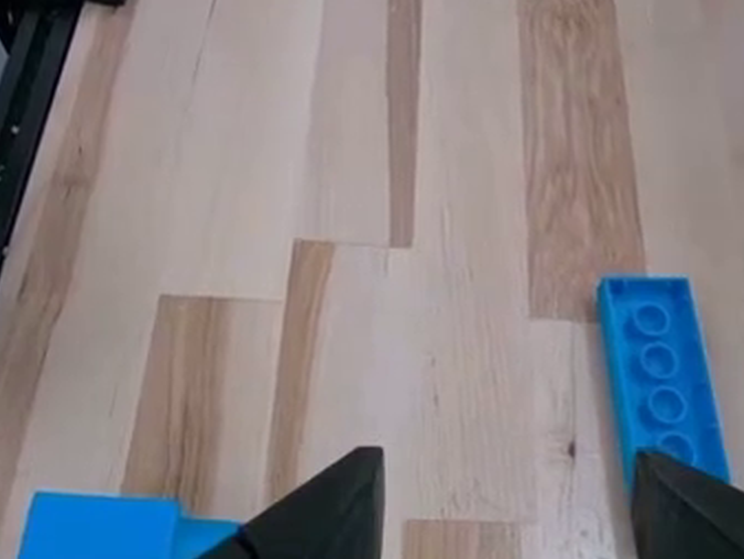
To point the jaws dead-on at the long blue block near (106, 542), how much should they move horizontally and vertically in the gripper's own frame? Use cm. left: 9.8 cm, then down: 5.5 cm
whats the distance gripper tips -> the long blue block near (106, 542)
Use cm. 12.7 cm
